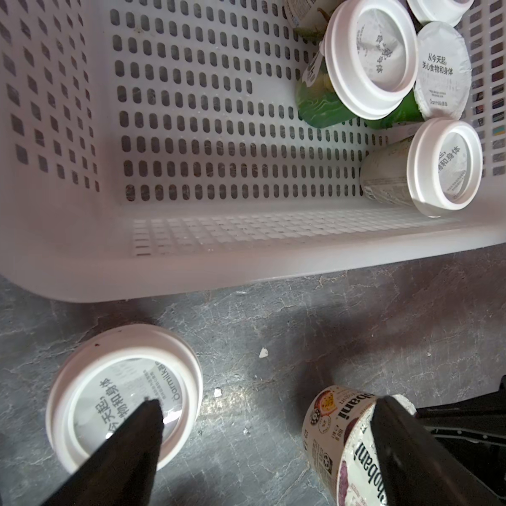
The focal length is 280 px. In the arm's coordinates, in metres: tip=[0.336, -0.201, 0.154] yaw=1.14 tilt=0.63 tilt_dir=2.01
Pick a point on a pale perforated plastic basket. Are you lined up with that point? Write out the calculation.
Pale perforated plastic basket: pixel (143, 174)
Where the gripper would land, going straight down: (191, 319)
Error right in the image: about -0.034 m
Error up in the image: about 0.103 m
Image right, in the arm's axes = (cos(yaw), sin(yaw)) = (cos(1.14), sin(1.14)) = (0.418, 0.909)
Image up, in the arm's axes = (-sin(yaw), cos(yaw)) = (-0.909, 0.418)
Move = error right * image right + error up * image up = -0.034 * (0.418, 0.909) + 0.103 * (-0.909, 0.418) = (-0.108, 0.012) m
Goal = tip + move = (0.336, -0.201) + (-0.108, 0.012) = (0.228, -0.189) m
Length of the move = sqrt((-0.108)^2 + 0.012^2) = 0.109 m
Lined up (within 0.02 m)? 0.109 >= 0.02, so no
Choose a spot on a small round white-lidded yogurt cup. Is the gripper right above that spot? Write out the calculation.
Small round white-lidded yogurt cup: pixel (134, 364)
Where the gripper would land, going straight down: (191, 319)
Error right in the image: about -0.041 m
Error up in the image: about -0.002 m
Image right, in the arm's axes = (cos(yaw), sin(yaw)) = (cos(1.14), sin(1.14)) = (0.418, 0.909)
Image up, in the arm's axes = (-sin(yaw), cos(yaw)) = (-0.909, 0.418)
Move = error right * image right + error up * image up = -0.041 * (0.418, 0.909) + (-0.002) * (-0.909, 0.418) = (-0.015, -0.038) m
Goal = tip + move = (0.336, -0.201) + (-0.015, -0.038) = (0.321, -0.239) m
Length of the move = sqrt((-0.015)^2 + (-0.038)^2) = 0.041 m
Lined up (within 0.02 m)? 0.041 >= 0.02, so no
